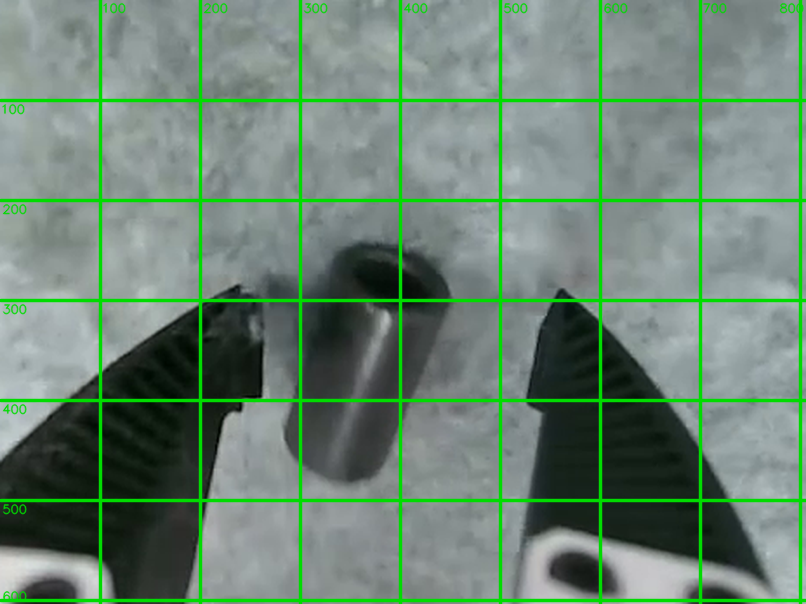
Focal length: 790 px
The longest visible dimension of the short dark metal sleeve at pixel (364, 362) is 0.038 meters.
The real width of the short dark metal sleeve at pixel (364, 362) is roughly 0.018 meters.
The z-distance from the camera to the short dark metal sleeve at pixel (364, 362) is 0.112 meters.
